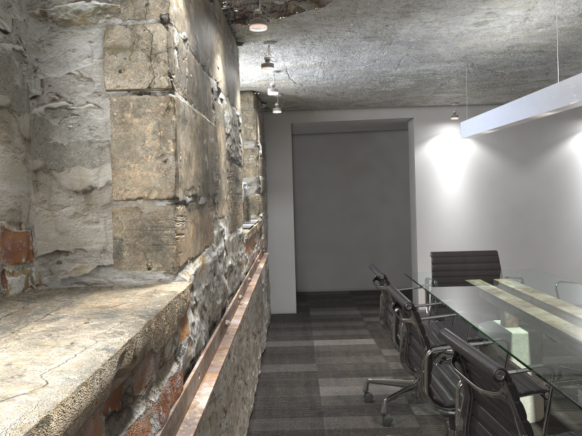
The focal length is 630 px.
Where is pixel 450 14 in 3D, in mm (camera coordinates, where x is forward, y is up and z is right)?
(3067, 1005, 787)

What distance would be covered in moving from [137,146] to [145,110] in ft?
0.31

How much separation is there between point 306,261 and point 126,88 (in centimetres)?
655

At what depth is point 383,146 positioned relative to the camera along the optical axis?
26.1ft

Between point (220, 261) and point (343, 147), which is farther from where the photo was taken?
point (343, 147)

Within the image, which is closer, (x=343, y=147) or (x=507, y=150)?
(x=507, y=150)

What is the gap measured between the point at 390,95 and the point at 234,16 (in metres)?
2.93

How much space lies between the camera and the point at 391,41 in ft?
11.8

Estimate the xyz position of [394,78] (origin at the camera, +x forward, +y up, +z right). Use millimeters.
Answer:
(4824, 1084, 797)

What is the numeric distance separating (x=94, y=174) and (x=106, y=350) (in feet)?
2.37

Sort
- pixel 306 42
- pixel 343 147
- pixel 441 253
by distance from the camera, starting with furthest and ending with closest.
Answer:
pixel 343 147 → pixel 441 253 → pixel 306 42

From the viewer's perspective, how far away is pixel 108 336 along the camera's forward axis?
40.6 inches

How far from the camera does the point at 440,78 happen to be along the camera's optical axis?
4914mm

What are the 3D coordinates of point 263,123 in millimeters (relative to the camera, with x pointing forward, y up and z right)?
(6331, 961, -283)

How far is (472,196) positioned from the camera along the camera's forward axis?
6.61 metres

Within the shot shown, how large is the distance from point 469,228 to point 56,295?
5.69m

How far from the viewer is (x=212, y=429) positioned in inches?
80.7

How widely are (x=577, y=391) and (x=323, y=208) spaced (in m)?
6.24

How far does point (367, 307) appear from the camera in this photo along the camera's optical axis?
6.87 m

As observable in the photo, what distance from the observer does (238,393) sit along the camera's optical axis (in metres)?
2.96

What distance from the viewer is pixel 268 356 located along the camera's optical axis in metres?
4.97

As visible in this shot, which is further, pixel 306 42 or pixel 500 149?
pixel 500 149

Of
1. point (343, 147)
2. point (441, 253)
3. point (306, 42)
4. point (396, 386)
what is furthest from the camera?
point (343, 147)
